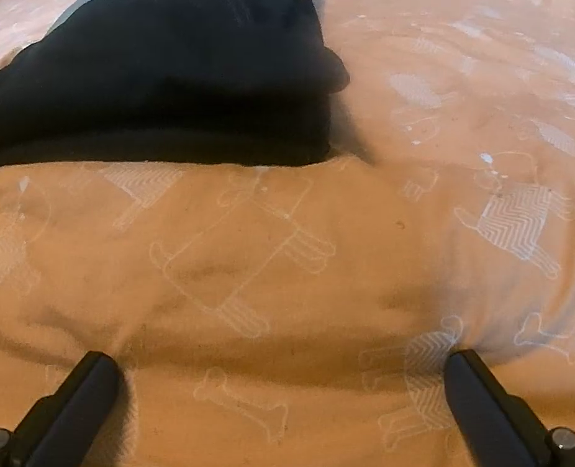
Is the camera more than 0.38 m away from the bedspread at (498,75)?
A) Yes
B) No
B)
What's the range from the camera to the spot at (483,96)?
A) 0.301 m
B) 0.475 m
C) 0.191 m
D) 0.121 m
C)
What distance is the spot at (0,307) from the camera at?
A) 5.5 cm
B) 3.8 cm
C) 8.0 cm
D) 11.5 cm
D)
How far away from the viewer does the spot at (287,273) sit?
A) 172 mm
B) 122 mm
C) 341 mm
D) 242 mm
B)
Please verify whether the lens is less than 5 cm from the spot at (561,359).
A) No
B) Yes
A)
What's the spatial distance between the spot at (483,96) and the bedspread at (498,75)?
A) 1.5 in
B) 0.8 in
A)
